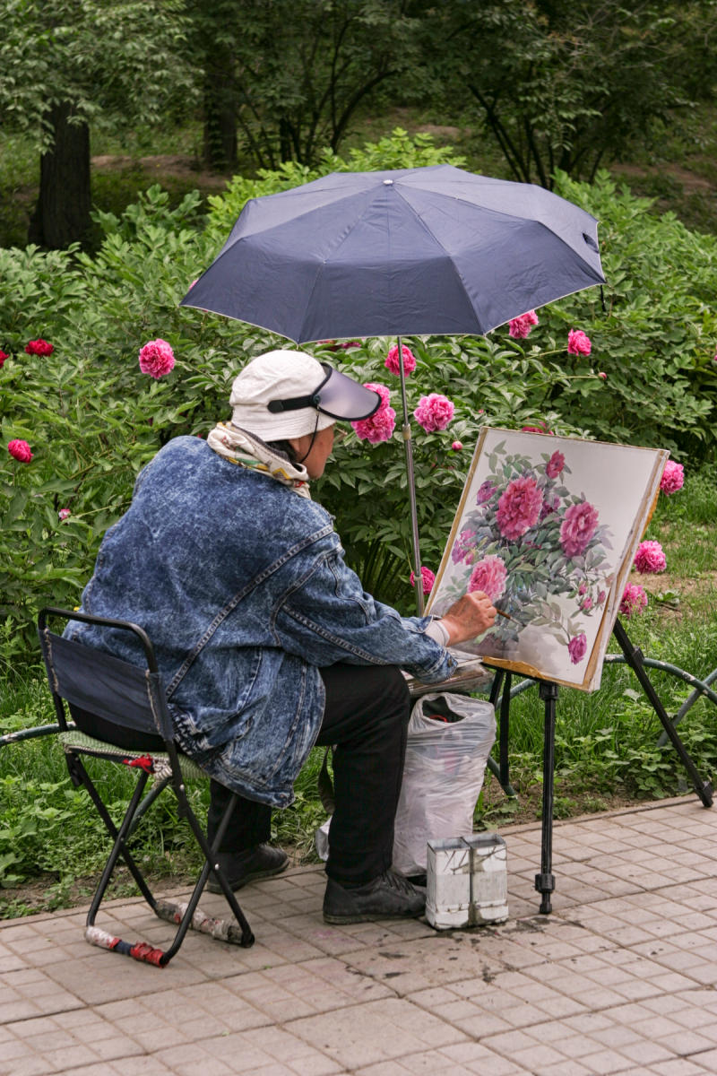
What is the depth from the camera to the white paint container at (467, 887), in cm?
360.5
